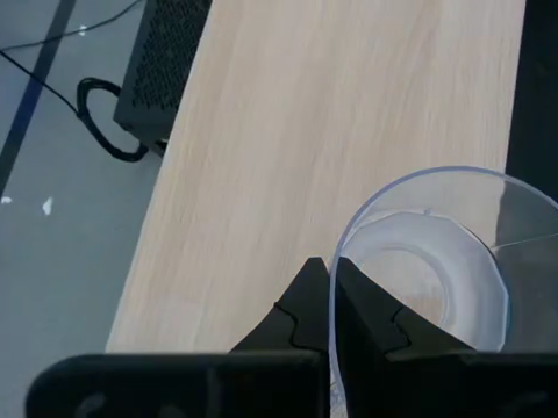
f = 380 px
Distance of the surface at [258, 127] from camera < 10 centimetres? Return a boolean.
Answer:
false
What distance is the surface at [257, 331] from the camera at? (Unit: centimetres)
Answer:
6.5
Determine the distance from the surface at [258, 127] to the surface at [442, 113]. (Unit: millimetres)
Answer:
107
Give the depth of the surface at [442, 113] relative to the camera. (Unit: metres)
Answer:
0.213
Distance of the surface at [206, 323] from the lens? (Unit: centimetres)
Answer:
20.4
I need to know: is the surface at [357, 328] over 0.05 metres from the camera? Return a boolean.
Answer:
true
